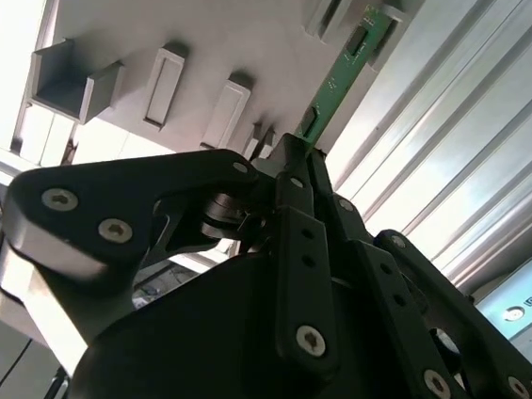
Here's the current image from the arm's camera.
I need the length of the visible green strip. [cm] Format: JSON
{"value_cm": 6.1}
